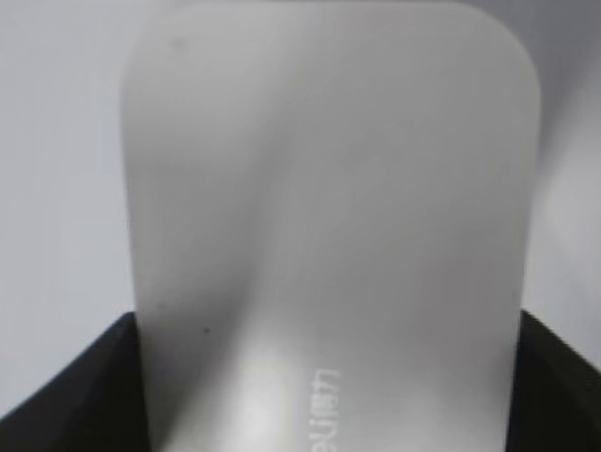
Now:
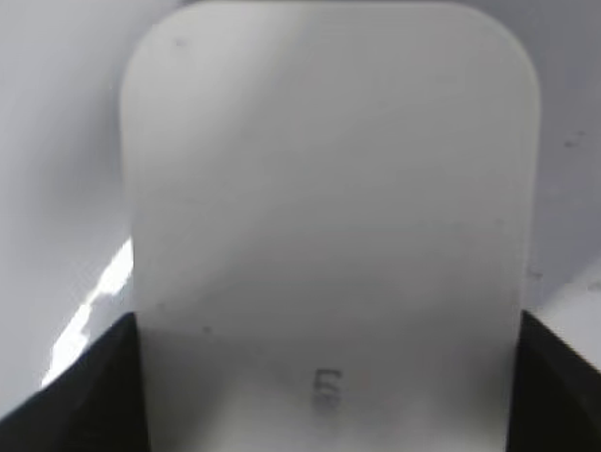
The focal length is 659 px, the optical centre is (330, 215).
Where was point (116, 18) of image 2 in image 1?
out of view
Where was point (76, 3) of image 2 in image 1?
out of view
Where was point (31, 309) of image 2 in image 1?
out of view
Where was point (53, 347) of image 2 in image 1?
out of view
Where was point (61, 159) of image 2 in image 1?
out of view
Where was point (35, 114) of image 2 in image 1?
out of view
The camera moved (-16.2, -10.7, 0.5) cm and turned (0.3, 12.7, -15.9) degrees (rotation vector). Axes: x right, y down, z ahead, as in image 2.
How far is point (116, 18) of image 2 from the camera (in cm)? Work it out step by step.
Same point in image 1: out of view, so can't triangulate
Depth by eye ≈ 12.8 cm
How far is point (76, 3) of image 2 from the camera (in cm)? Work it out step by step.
Same point in image 1: out of view, so can't triangulate
Depth by eye ≈ 12.7 cm
